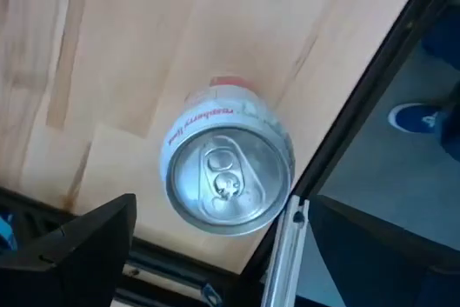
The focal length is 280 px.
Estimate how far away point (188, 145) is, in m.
0.12
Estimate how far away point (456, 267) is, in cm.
5.6
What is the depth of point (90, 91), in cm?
23.6
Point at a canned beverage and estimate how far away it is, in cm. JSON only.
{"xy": [226, 160], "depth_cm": 11.9}
